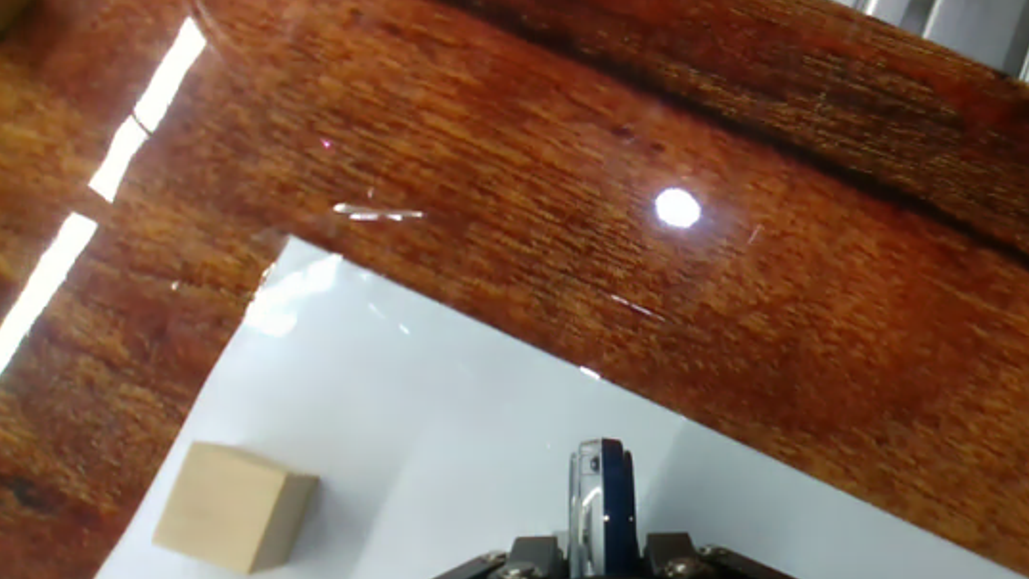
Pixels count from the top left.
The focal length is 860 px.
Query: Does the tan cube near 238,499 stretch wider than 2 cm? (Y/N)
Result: Y
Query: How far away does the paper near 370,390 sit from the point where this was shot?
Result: 28.7 cm
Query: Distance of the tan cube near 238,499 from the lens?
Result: 25.1 cm
